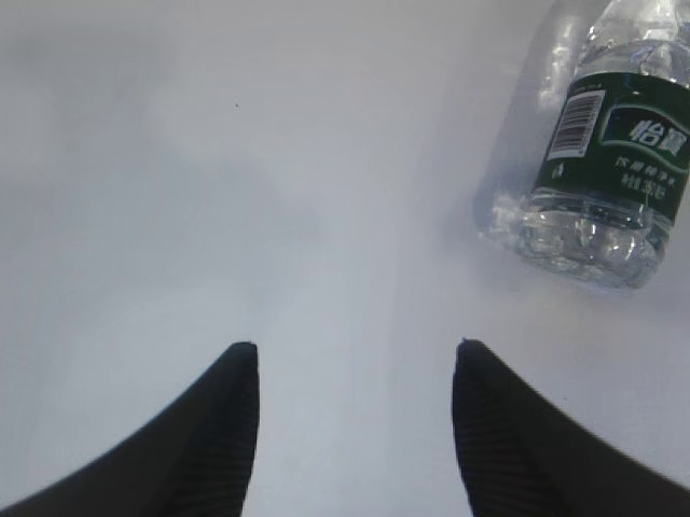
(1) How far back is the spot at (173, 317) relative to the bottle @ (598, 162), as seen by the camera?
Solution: 2.8 inches.
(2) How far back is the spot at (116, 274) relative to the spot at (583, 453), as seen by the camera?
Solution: 8.8 inches.
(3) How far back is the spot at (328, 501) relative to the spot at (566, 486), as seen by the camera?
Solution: 8.2 inches.
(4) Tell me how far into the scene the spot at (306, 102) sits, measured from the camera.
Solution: 11.7 inches.
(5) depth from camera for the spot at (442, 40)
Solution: 11.5 inches.
